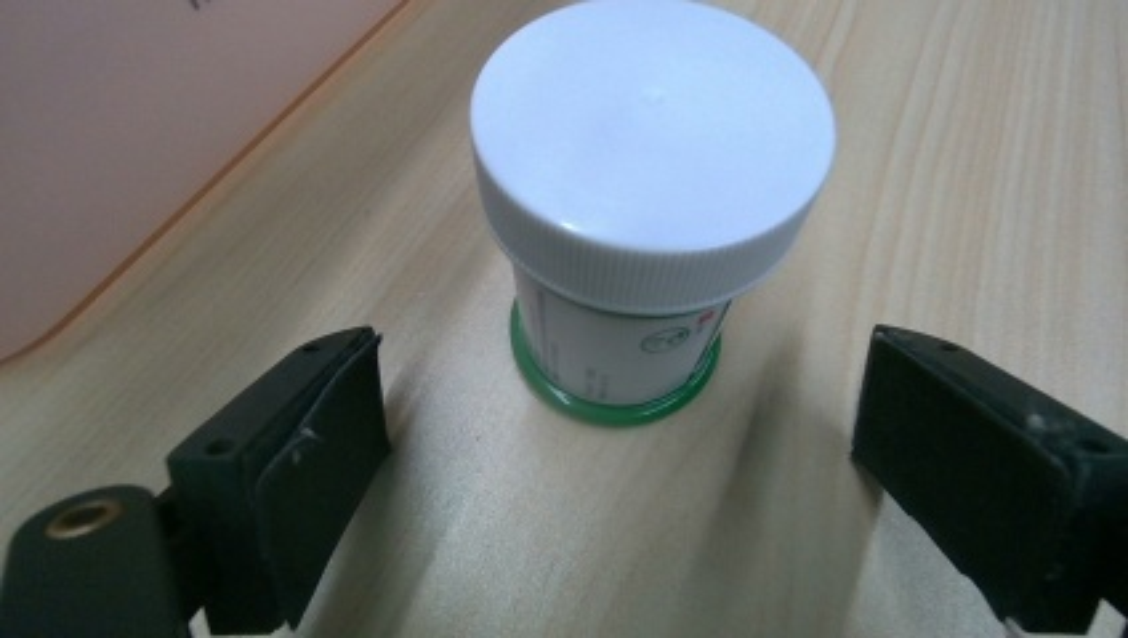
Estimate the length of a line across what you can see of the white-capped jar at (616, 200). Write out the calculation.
Physical span: about 3.9 cm
Edge pixels: (496, 238), (834, 133)
Span in pixels = sqrt((834 - 496)^2 + (238 - 133)^2) = 354 px
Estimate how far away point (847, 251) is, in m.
0.125
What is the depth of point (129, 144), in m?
0.104
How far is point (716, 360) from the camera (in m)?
0.112
